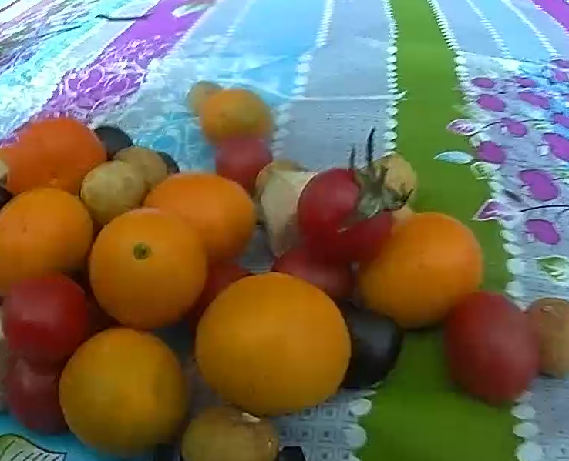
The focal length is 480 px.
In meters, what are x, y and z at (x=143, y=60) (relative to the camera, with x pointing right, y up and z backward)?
(-0.105, 0.138, -0.344)

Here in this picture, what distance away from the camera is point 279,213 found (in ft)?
0.520

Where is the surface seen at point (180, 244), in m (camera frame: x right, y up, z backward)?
(-0.027, -0.003, -0.122)

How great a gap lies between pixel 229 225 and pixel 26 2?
2.642 feet

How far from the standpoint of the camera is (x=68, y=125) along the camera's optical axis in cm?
16.1

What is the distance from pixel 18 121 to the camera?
291 mm

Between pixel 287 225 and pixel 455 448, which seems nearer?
pixel 455 448

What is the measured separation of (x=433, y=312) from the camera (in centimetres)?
13.6

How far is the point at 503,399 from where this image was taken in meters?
0.118

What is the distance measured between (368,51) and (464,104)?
92mm

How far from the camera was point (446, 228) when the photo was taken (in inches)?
5.59

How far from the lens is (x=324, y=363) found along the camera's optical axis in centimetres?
10.8

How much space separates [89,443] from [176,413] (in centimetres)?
2.6

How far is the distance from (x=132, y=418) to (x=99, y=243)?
0.047m

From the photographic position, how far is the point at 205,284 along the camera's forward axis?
139mm

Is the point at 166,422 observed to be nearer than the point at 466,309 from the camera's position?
Yes

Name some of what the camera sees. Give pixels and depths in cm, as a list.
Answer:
- small brown fruit (230, 452): 10.1 cm
- fruits (153, 259): 11.5 cm

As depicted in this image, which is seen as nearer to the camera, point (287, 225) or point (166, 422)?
point (166, 422)
